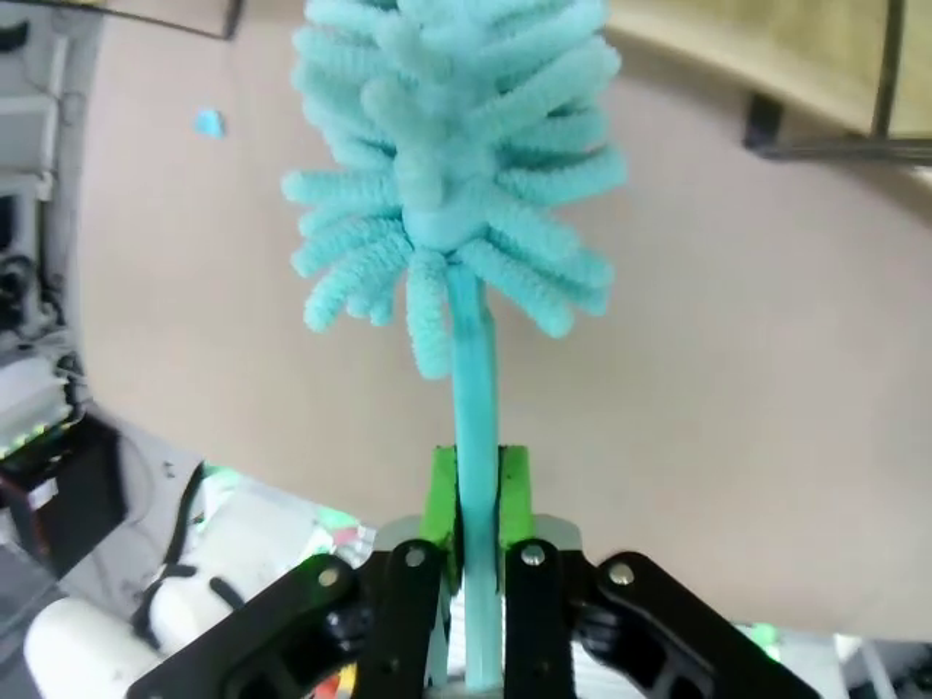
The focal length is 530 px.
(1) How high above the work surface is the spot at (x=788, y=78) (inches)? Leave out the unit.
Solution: 6.4
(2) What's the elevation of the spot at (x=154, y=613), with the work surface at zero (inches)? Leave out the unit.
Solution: 4.4
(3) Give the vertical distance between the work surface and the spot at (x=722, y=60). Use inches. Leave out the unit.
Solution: 6.4
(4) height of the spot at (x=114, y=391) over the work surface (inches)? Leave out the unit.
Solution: 0.0
